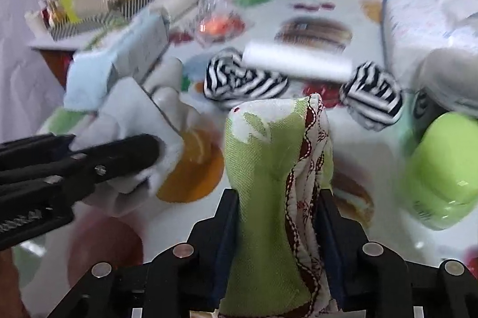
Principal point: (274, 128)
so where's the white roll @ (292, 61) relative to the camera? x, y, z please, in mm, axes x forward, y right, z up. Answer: (241, 16, 59)
